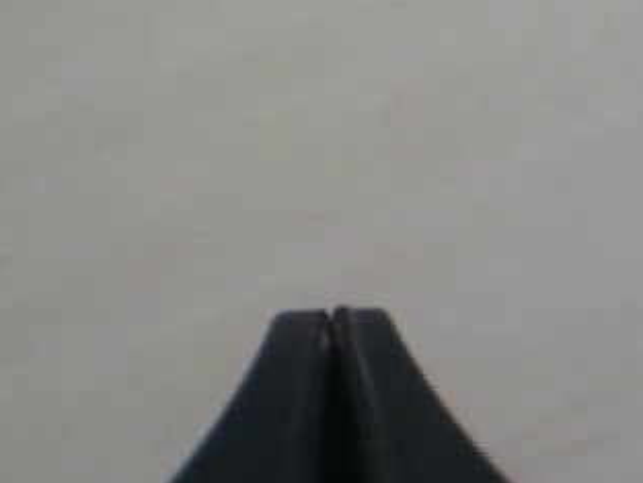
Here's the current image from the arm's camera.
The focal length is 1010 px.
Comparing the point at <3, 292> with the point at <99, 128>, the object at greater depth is the point at <99, 128>.
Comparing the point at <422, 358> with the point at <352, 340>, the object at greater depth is the point at <422, 358>.
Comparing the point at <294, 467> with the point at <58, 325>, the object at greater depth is the point at <58, 325>.
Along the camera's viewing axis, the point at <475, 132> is 387 millimeters out.
